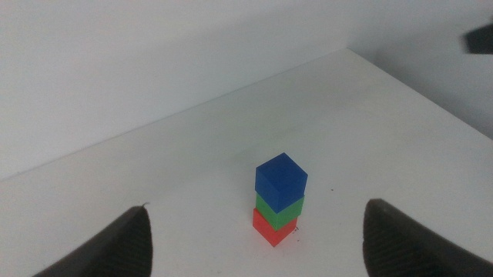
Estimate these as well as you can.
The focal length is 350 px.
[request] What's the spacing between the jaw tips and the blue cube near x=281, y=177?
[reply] 13.3 in.
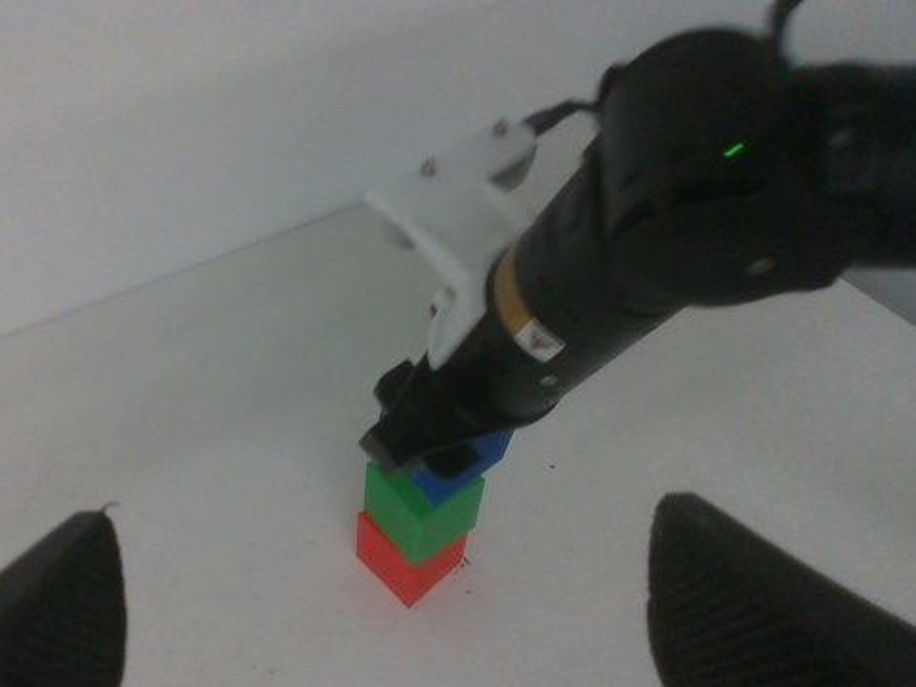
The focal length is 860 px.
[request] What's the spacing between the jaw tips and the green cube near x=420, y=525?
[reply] 14.6 in.
